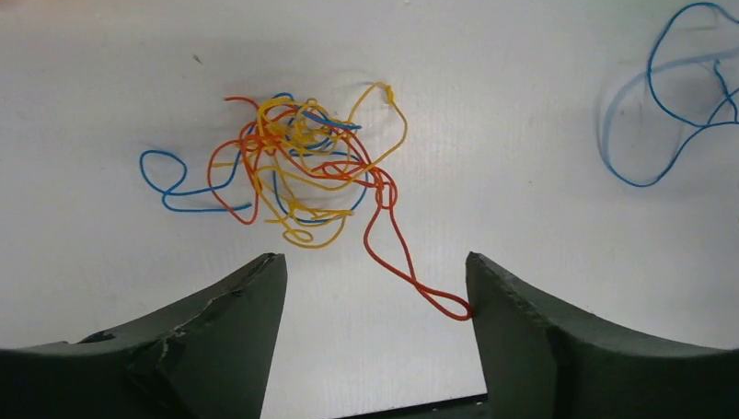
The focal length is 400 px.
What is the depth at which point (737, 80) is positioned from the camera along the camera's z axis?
30.2cm

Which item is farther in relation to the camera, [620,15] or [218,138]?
[620,15]

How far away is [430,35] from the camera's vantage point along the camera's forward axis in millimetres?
256

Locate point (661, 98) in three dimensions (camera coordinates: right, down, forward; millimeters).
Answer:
(221, -84, 295)

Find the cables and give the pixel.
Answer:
(296, 163)

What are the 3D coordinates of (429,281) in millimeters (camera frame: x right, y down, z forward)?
(45, 54, 298)

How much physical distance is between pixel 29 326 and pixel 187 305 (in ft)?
0.80

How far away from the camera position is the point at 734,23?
289 millimetres

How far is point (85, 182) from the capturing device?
242 millimetres

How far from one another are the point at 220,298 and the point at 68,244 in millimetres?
213

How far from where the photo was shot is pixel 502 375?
104 millimetres

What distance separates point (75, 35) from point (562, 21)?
30.0 centimetres

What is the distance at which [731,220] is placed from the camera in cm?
33.5

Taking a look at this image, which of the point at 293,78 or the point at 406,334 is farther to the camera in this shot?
the point at 406,334

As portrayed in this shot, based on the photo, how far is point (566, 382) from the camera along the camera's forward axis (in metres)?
0.07

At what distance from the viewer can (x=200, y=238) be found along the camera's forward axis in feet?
0.86

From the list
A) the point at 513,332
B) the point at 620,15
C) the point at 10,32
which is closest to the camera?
the point at 513,332

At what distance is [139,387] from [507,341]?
0.08 metres
